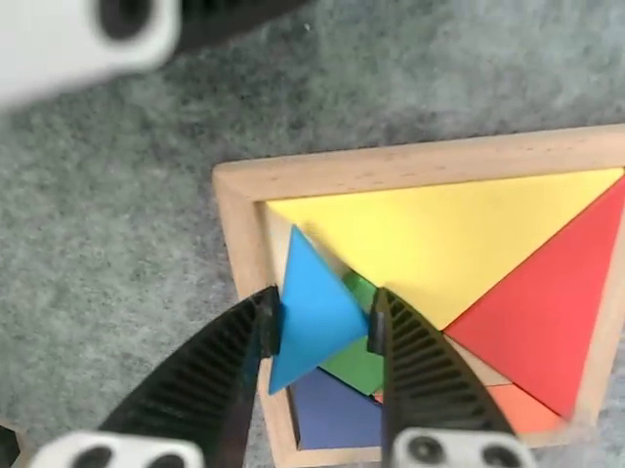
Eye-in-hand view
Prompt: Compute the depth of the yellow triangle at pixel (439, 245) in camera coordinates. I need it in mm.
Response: I'd estimate 130 mm.

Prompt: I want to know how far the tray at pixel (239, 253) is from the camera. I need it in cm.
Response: The depth is 13.3 cm.

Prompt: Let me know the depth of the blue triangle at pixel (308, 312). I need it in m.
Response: 0.122 m, roughly.

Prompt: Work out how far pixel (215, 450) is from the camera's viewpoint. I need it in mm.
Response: It's 75 mm away.

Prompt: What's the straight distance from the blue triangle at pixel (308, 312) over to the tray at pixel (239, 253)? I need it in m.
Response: About 0.028 m, straight-line.

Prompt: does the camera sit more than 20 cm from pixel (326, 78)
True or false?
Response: false

